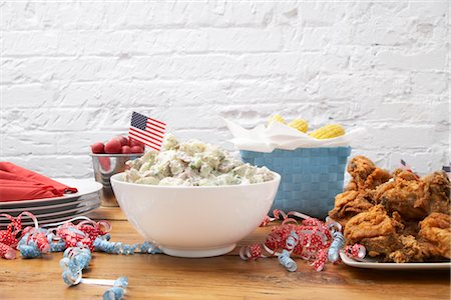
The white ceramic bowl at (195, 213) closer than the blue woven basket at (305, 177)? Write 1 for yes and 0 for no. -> 1
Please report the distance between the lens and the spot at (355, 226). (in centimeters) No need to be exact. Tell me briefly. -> 120 centimeters or so.
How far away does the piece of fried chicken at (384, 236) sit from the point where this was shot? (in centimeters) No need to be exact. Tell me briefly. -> 115 centimeters or so.
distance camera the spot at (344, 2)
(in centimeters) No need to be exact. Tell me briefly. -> Around 224 centimeters.
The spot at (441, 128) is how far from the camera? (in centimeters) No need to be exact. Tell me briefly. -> About 222 centimeters from the camera.
